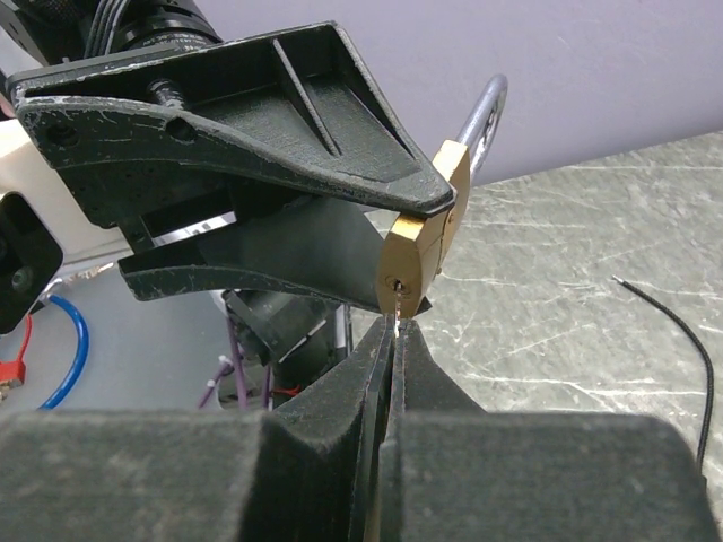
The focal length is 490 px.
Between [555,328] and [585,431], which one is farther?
[555,328]

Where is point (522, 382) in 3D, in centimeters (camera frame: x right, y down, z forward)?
(16.4, 11.3, 48.3)

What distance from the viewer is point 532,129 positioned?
692 mm

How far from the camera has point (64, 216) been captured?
0.198 m

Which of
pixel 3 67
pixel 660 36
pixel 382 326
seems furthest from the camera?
pixel 660 36

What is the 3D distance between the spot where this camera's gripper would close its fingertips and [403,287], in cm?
2.2

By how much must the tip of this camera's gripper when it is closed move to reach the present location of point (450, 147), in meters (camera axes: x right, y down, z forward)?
(0.019, -0.059, 0.012)

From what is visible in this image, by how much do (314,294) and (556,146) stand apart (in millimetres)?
635

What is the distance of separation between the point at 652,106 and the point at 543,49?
0.207 meters

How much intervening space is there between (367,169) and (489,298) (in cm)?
44.7

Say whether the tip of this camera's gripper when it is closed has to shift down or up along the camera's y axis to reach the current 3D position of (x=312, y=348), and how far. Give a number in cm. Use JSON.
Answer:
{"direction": "down", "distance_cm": 6.2}

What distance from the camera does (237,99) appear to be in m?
0.170

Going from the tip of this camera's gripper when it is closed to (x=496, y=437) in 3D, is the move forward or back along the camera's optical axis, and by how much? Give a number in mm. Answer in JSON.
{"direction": "back", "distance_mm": 117}

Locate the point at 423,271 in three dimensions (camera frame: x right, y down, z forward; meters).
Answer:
(0.020, 0.000, 0.155)

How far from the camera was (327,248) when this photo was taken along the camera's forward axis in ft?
0.687

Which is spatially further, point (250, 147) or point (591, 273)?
point (591, 273)

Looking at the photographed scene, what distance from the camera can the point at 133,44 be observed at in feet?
0.660

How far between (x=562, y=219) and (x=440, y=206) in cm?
53.7

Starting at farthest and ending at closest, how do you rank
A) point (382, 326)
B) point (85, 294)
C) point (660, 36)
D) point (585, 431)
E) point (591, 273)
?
point (85, 294) → point (660, 36) → point (591, 273) → point (382, 326) → point (585, 431)

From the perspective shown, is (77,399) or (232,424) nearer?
(232,424)

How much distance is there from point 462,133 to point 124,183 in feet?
0.401

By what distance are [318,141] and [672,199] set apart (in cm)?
60.7

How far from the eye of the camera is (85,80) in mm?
149

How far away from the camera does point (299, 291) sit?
0.668 ft

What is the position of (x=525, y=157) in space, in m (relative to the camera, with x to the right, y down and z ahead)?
(0.251, -0.173, 0.724)

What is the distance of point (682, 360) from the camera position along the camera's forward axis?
450 millimetres

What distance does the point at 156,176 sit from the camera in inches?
7.41
